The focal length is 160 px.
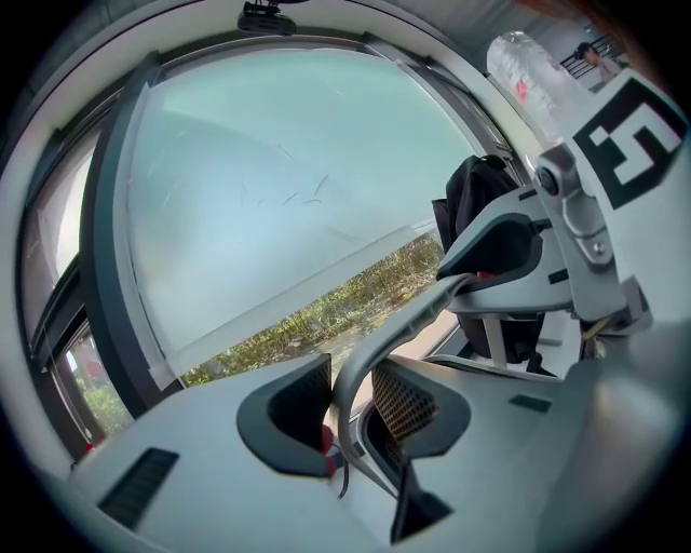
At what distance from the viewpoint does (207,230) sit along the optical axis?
11.19 inches

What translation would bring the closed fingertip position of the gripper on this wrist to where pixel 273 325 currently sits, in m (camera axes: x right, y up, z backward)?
(-0.162, -0.053, -0.206)

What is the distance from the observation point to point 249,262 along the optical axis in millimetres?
308

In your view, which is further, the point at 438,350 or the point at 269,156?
the point at 438,350

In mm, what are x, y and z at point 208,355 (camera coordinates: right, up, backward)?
(-287, -169, -258)

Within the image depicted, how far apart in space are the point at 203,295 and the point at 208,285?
0.078 feet

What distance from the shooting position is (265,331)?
0.314m

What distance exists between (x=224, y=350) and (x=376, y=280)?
16.30 inches

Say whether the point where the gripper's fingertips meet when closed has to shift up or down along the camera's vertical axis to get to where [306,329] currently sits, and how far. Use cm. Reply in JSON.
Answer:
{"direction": "down", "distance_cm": 8.6}

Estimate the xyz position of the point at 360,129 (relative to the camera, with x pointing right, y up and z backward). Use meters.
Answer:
(0.043, 0.490, -0.439)

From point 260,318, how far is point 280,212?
233mm

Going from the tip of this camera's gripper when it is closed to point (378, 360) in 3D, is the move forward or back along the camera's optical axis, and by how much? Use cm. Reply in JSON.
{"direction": "back", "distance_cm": 2.0}

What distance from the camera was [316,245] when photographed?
0.355 metres

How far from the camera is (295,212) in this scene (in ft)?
1.141

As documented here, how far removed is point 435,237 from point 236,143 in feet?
2.113

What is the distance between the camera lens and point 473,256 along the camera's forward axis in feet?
0.396

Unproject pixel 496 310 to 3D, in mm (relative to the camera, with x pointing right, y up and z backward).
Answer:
(97, -23, -84)

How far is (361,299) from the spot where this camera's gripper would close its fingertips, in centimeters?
34.3

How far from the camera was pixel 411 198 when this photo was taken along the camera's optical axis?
1.515 ft

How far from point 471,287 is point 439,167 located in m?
0.685

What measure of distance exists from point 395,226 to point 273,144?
1.327 feet

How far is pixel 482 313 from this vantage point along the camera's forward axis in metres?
0.096

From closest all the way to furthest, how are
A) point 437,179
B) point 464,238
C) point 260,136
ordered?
1. point 464,238
2. point 260,136
3. point 437,179

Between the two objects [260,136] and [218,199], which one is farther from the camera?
[260,136]

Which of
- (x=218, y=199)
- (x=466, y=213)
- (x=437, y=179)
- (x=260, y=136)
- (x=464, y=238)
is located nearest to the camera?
(x=464, y=238)

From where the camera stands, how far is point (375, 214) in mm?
411

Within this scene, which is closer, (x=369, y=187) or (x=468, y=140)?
(x=369, y=187)
